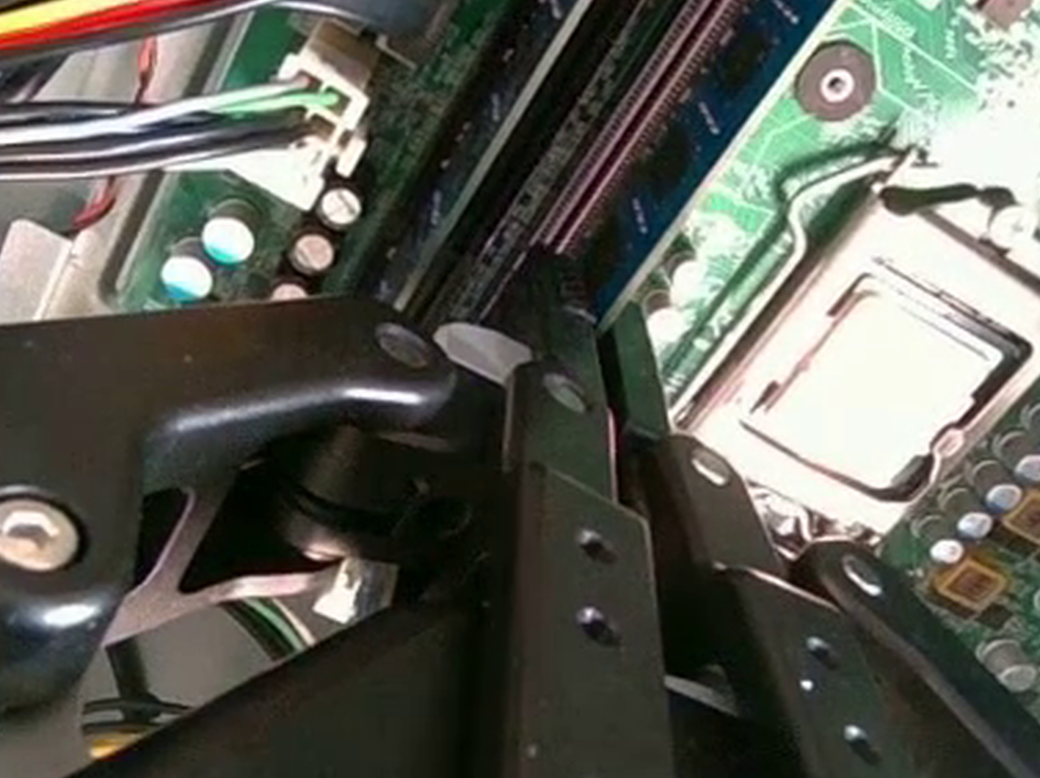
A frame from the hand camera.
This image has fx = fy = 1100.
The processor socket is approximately 54 millimetres in width.
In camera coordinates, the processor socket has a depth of 183 millimetres.
